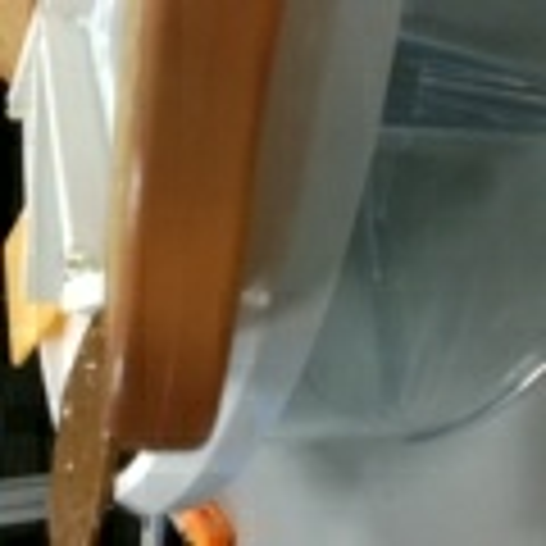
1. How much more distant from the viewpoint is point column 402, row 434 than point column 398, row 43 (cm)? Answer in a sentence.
It's 9.4 centimeters deeper.
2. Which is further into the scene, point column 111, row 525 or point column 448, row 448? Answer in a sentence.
Point column 111, row 525 is further away.
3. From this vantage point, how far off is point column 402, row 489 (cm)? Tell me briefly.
21.9 centimeters from the camera.
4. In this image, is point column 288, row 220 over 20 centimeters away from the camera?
No.
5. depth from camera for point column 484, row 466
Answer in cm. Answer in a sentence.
Its depth is about 18.7 centimeters.
